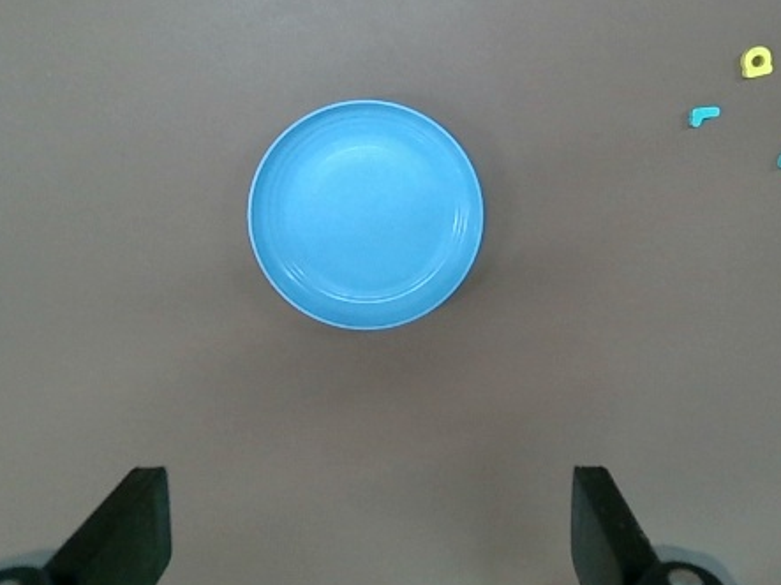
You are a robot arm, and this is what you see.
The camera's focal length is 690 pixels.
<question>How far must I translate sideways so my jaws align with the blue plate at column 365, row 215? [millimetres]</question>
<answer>Left by 34mm</answer>
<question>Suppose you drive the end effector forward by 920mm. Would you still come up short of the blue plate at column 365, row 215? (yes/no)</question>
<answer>No</answer>
